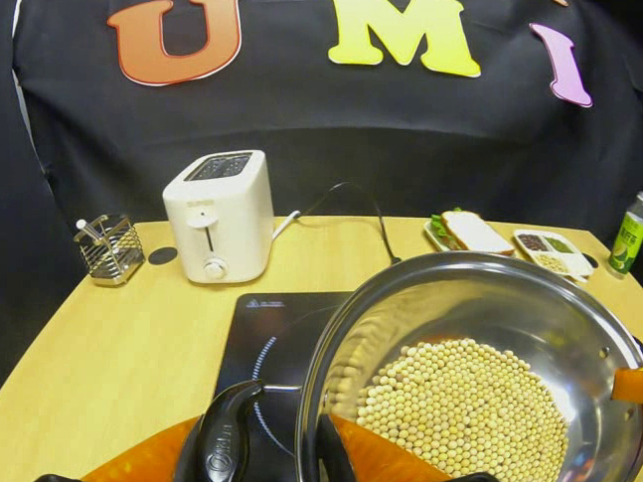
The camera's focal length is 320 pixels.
Check which of the white toaster seen at (221, 216) and the black induction cooktop seen at (277, 331) is farther from the camera.

The white toaster.

Quick one: depth of the steel pot seen at (476, 266)?

215 millimetres.

Judging from the image, how far is the steel pot seen at (476, 266) from the black induction cooktop seen at (277, 331)?

188 millimetres.

